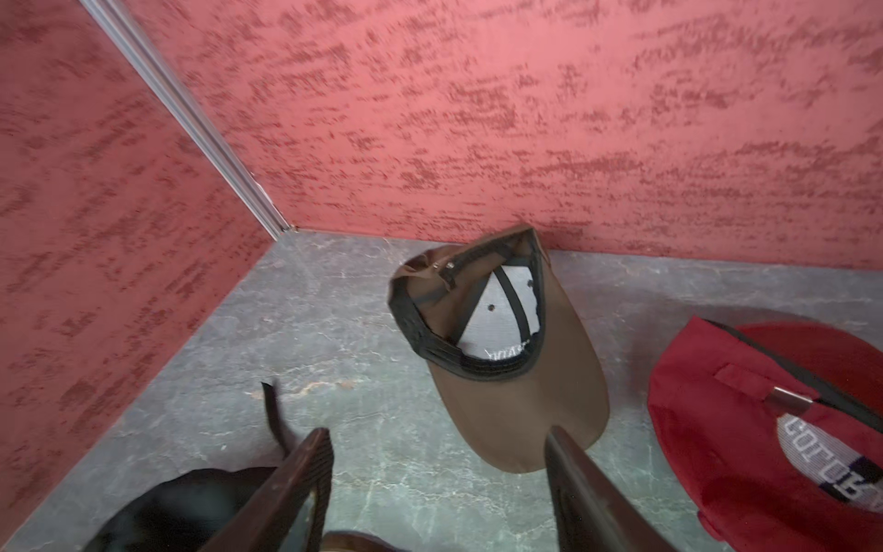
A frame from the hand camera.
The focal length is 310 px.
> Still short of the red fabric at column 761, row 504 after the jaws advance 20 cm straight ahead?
No.
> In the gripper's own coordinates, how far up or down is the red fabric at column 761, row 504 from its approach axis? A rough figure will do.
Move the gripper 0.14 m down.
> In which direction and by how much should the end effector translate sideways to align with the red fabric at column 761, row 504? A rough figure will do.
0.22 m right, roughly.
